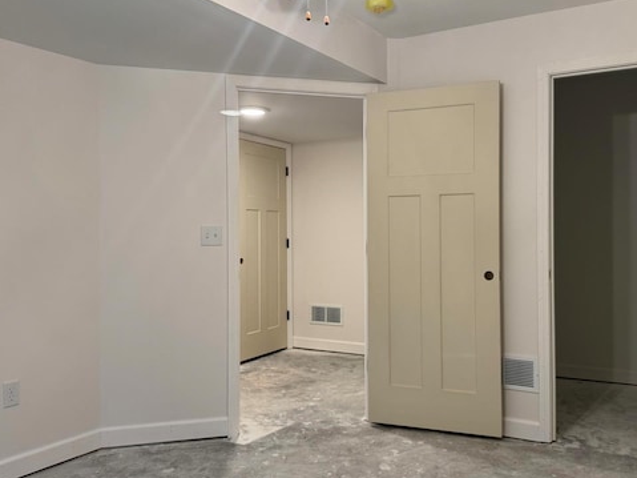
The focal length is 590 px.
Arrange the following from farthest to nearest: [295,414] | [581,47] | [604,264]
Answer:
[604,264] → [295,414] → [581,47]

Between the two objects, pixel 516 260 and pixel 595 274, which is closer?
pixel 516 260

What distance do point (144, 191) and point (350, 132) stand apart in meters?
2.26

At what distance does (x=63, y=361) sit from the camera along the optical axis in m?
3.00

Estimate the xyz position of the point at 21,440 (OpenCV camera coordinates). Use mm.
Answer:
(-1352, 920, 2813)

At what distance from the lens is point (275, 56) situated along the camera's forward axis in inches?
115

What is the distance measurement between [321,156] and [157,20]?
3.11 metres

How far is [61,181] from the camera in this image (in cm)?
298

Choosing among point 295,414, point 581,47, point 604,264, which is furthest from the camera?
point 604,264

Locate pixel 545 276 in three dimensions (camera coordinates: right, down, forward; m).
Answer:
(1.17, 0.19, 2.97)

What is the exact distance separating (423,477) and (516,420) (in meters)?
0.74

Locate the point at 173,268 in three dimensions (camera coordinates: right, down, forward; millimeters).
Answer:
(-766, 156, 3208)

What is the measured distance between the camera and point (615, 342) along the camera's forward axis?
4.19m

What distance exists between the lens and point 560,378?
4337 millimetres

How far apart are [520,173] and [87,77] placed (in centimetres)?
227

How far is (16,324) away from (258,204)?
8.72 feet

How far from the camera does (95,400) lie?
3129 mm

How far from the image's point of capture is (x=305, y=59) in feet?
9.71

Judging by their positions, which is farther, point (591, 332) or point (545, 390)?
point (591, 332)

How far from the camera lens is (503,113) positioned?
308 cm

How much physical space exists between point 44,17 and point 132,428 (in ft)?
6.57

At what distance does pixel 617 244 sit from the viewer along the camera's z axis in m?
4.19

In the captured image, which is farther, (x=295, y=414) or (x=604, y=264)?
(x=604, y=264)
